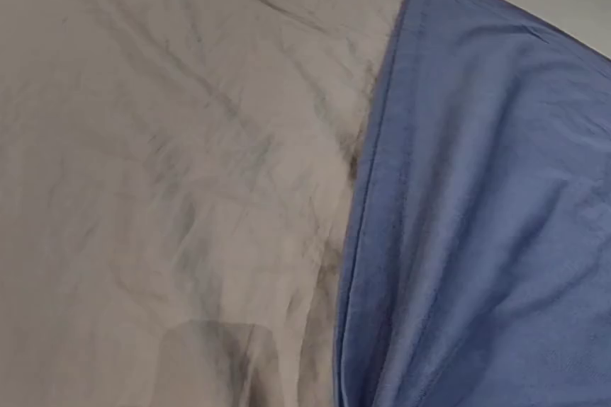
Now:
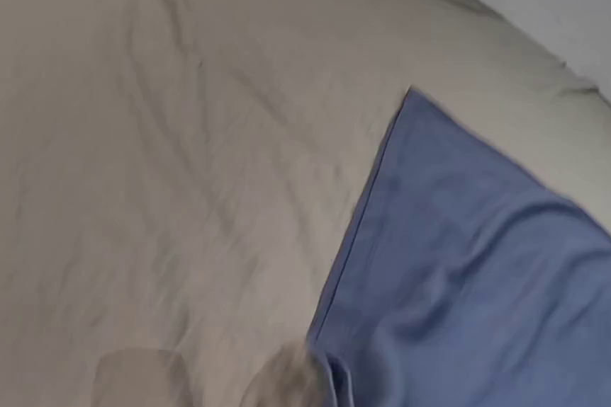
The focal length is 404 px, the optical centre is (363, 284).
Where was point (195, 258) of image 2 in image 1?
[197, 147]
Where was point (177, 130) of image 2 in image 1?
[165, 37]
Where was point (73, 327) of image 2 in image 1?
[61, 247]
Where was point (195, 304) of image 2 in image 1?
[201, 194]
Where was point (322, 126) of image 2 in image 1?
[327, 9]
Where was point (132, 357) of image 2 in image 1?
[130, 266]
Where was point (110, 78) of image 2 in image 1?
[89, 13]
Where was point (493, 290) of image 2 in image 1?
[556, 152]
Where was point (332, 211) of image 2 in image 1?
[352, 82]
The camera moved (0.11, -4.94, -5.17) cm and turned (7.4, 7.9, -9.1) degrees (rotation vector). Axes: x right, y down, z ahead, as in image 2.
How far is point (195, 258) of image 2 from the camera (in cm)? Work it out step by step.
In image 1: (197, 147)
Lens distortion: too large to triangulate
Estimated depth ≈ 25.4 cm
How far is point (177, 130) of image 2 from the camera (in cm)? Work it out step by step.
In image 1: (165, 37)
Lens distortion: too large to triangulate
Estimated depth ≈ 29.6 cm
